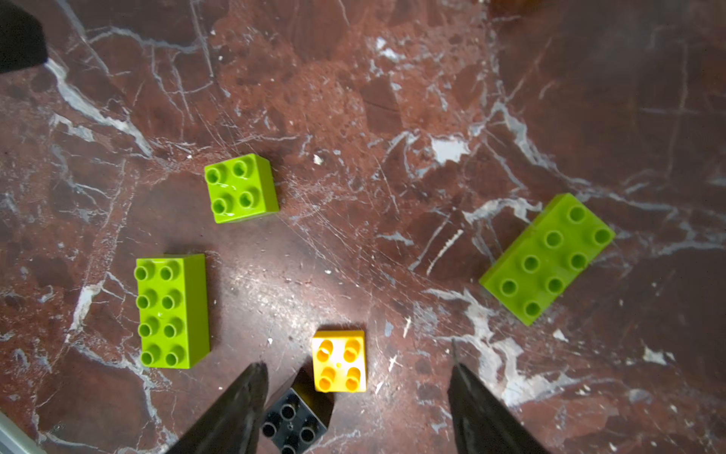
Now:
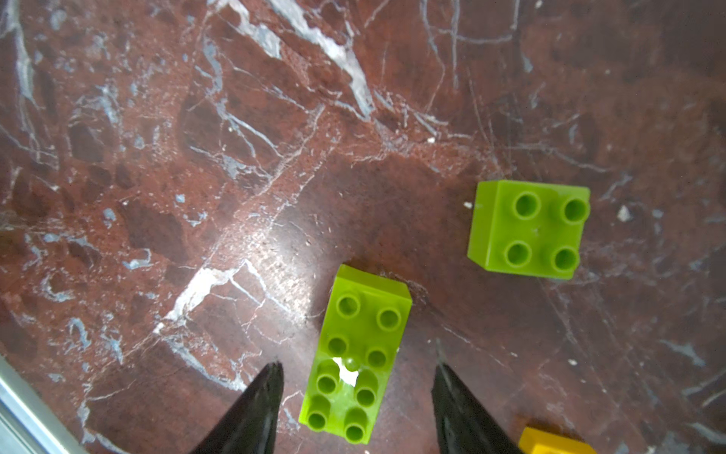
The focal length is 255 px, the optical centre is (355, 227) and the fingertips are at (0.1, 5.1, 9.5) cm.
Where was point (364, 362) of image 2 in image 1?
[161, 307]
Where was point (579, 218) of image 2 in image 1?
[243, 173]
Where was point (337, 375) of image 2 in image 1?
[151, 323]
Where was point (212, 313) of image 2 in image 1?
[96, 316]
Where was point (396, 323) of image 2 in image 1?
[170, 275]
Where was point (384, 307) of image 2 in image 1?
[161, 267]
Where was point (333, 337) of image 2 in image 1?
[139, 297]
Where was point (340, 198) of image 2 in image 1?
[150, 211]
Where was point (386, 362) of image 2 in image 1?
[174, 304]
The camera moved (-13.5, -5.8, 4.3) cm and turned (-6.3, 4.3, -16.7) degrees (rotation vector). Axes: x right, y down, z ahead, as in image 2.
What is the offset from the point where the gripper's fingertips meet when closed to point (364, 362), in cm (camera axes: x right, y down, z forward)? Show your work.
In image 1: (161, 307)
Lens distortion: small
Corrected for the turn = (161, 307) rotated by (6.3, -4.3, 16.7) degrees = (121, 218)
Disparity in x = 121 - 364 = -243 px
Pixels from centre = 121 - 355 = -234 px
Depth = (focal length * move right - pixels from centre * move ahead) / disparity = (255 * (-13.5) - (-234) * 4.3) / (-243) = (-3442.5 - (-1006.2)) / (-243) = -2436.3 / (-243) = 10.0 cm
Right of the camera: about 0.3 cm
Down from the camera: about 4.9 cm
Offset = (right, down, depth) - fingertips = (0.3, 4.9, 10.0) - (0.1, 5.1, 9.5) = (0.2, -0.2, 0.5) cm
Between the fingers? yes
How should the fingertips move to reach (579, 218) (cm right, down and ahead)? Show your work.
In image 1: (243, 173)
Lens distortion: small
Corrected for the turn = (243, 173) rotated by (6.3, -4.3, 16.7) degrees = (241, 105)
Disparity in x = 241 - 579 = -338 px
Pixels from centre = 241 - 355 = -114 px
Depth = (focal length * move right - pixels from centre * move ahead) / disparity = (255 * (-13.5) - (-114) * 4.3) / (-338) = (-3442.5 - (-490.2)) / (-338) = -2952.3 / (-338) = 8.7 cm
Right of the camera = (x - centre x) * depth / focal length = (579 - 355) * 8.7 / 255 = 7.6 cm
Down from the camera = (y - centre y) * depth / focal length = (218 - 227) * 8.7 / 255 = -0.3 cm
Offset = (right, down, depth) - fingertips = (7.6, -0.3, 8.7) - (0.1, 5.1, 9.5) = (7.5, -5.4, -0.8) cm
Between the fingers? no
